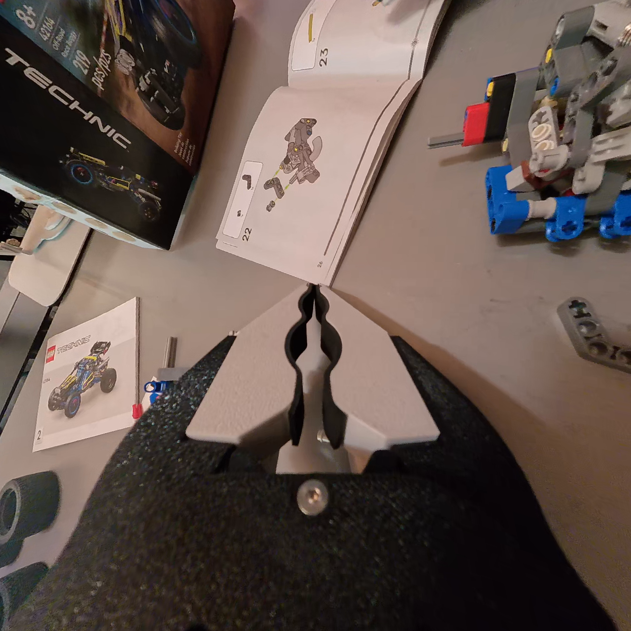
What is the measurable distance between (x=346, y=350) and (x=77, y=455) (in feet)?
0.85

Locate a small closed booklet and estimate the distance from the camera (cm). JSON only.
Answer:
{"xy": [92, 375], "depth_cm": 22.6}

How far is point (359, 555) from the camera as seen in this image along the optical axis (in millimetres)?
43

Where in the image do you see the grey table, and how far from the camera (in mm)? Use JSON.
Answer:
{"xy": [444, 307], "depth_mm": 125}

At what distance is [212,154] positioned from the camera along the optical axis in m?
0.23

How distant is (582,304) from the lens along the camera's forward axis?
0.322 ft

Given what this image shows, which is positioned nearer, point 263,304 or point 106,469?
point 106,469

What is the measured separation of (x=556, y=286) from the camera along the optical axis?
10.9cm

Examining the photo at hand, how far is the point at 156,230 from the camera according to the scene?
0.21 metres

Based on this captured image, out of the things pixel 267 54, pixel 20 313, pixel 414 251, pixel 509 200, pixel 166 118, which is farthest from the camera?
pixel 20 313

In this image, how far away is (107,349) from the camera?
0.23m

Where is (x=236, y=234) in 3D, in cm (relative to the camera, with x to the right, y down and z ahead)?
(-5.7, -5.8, 19.1)

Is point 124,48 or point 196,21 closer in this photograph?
point 124,48

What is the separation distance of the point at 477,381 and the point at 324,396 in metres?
0.07

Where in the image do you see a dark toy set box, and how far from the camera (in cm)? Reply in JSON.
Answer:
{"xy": [88, 112], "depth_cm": 16.0}

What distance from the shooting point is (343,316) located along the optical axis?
108mm

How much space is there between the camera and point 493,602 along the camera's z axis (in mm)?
39

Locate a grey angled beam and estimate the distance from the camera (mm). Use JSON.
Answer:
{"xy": [594, 338], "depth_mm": 94}

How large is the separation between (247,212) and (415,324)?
13.8 centimetres

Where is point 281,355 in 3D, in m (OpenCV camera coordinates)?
(-0.011, 0.013, 0.088)

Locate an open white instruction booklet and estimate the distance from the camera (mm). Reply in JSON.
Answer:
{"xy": [307, 191], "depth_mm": 165}

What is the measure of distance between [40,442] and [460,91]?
40.4cm
